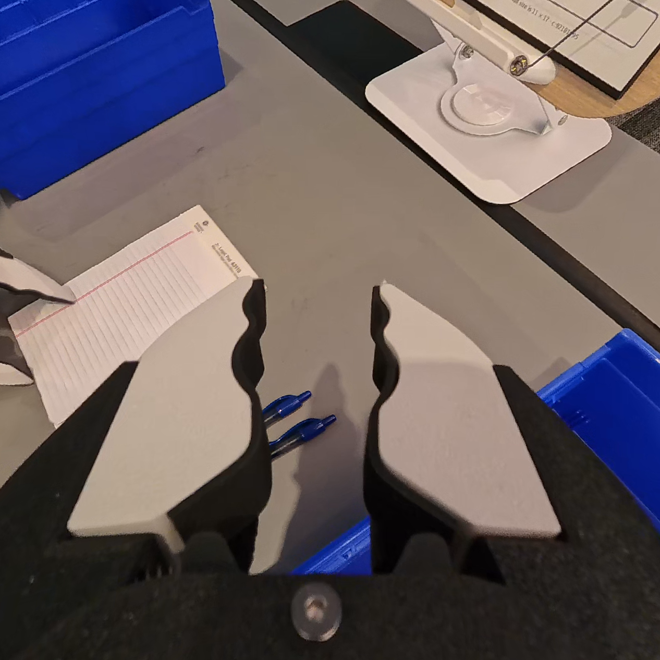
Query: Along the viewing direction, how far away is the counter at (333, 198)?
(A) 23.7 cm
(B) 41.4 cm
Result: (B)
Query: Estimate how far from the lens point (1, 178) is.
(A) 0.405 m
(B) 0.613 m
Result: (A)
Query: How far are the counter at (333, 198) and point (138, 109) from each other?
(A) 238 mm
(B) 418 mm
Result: (A)
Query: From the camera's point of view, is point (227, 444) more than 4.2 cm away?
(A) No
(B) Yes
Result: (B)
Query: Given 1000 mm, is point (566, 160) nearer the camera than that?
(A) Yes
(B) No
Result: (A)
